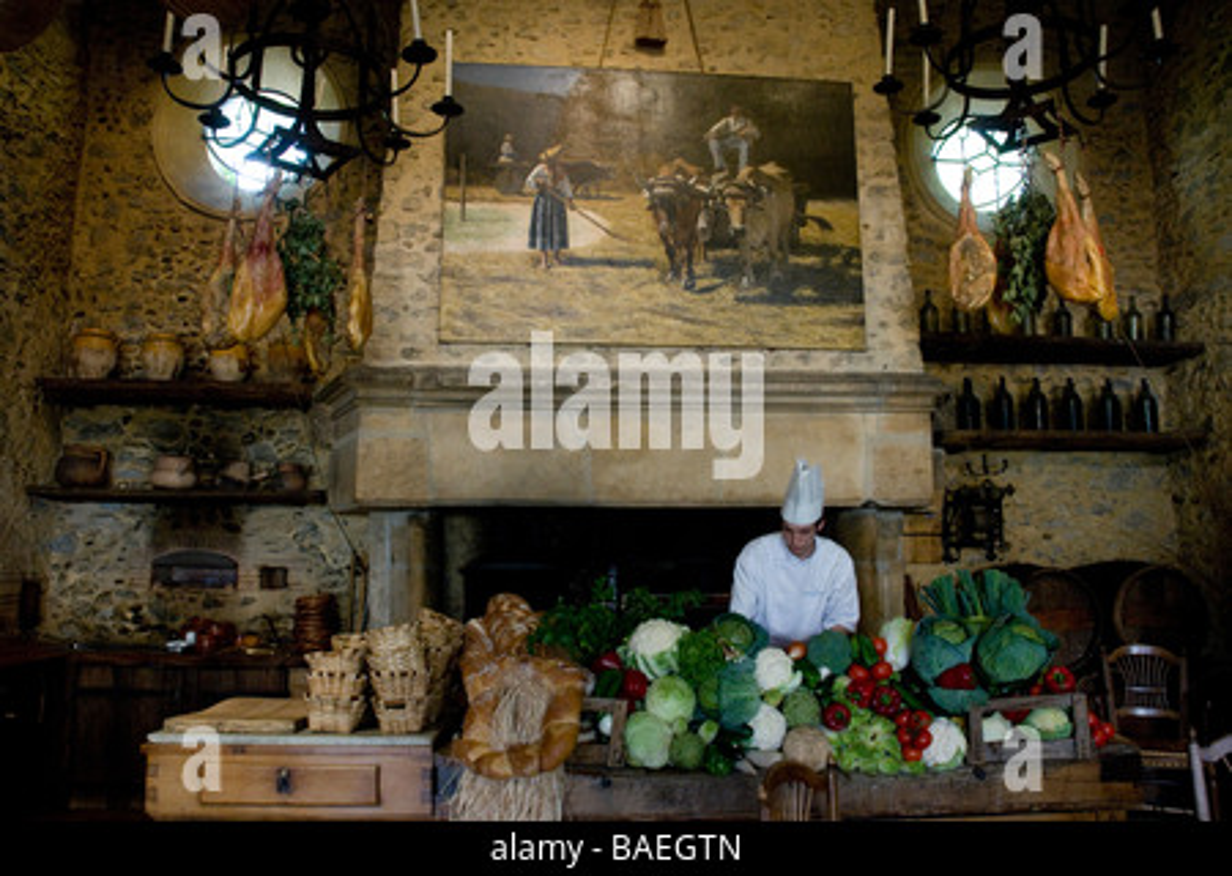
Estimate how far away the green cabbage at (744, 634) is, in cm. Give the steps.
Edges: (713, 634), (768, 634)
True size ≈ 17.0 cm
Size in the image = 768 - 713 = 55 px
Focal length ≈ 820 px
Depth = focal length × true size / size in the image = 820 × 17.0 / 55 = 253.5 cm
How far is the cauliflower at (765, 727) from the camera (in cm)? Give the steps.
Edges: (767, 704), (767, 751)
True size ≈ 13.5 cm
Size in the image = 751 - 704 = 47 px
Depth = focal length × true size / size in the image = 820 × 13.5 / 47 = 235.5 cm
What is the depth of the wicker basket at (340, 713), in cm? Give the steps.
Edges: (306, 716), (364, 715)
True size ≈ 18.1 cm
Size in the image = √((364 - 306)² + (716 - 715)²) = 58 px
Depth = focal length × true size / size in the image = 820 × 18.1 / 58 = 255.9 cm
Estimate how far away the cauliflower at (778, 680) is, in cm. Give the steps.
Edges: (776, 647), (776, 706)
True size ≈ 17.2 cm
Size in the image = 706 - 647 = 59 px
Depth = focal length × true size / size in the image = 820 × 17.2 / 59 = 239.1 cm
